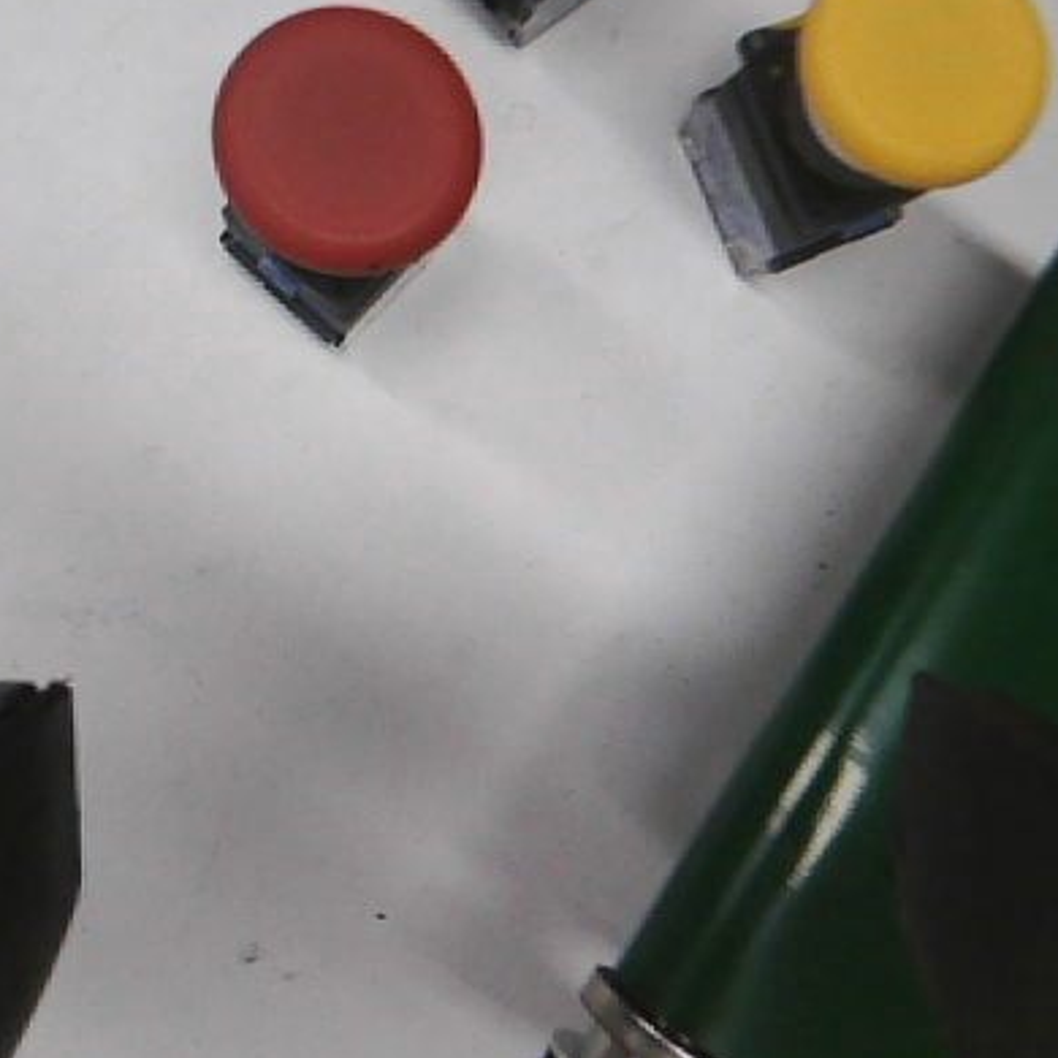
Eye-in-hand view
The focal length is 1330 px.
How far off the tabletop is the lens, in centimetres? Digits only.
26.1
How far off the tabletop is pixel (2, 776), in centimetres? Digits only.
16.1
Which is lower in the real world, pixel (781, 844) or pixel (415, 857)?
pixel (415, 857)
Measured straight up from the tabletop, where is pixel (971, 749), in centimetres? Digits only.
16.2
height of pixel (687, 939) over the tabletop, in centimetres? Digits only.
6.5
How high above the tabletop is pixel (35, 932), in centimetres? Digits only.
15.8
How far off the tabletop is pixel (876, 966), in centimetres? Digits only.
7.1
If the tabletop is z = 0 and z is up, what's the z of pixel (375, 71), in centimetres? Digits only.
7.5
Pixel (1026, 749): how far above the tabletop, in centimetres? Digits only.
16.9
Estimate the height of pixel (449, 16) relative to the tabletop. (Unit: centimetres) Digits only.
0.0
